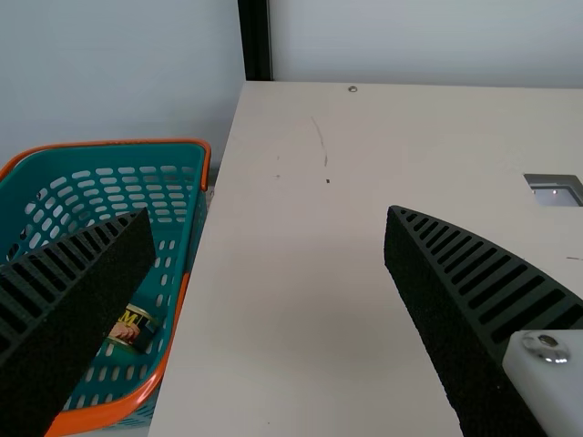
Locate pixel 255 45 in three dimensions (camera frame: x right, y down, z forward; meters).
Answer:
(-0.053, -0.246, 0.522)

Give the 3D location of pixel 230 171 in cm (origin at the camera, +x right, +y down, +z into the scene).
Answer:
(-7.3, -4.9, 42.0)

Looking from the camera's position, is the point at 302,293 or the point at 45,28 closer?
the point at 302,293

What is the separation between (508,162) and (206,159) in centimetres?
38.0

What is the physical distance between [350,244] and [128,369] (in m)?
0.368

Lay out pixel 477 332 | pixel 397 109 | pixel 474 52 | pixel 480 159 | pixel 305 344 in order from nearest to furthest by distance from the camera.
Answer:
pixel 477 332
pixel 305 344
pixel 480 159
pixel 397 109
pixel 474 52

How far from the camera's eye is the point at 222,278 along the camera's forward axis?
326mm

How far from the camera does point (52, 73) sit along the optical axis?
61.3 centimetres

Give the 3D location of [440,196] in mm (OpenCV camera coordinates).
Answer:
(165, -18, 392)

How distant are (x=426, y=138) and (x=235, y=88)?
1.115 ft

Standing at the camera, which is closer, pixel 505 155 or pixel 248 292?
pixel 248 292

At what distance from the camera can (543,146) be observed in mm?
450

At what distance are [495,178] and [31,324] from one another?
450 millimetres

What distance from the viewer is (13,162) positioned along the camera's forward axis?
477mm

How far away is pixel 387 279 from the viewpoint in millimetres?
324

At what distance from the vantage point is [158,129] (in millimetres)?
693

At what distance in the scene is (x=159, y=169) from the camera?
1.830 ft

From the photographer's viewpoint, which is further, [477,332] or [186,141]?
[186,141]

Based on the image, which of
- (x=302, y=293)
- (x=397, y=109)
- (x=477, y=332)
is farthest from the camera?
(x=397, y=109)

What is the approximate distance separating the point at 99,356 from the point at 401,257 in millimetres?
530

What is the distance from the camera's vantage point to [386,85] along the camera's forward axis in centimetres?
55.0

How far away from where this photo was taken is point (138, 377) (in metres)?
0.483

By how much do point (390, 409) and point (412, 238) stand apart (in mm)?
203
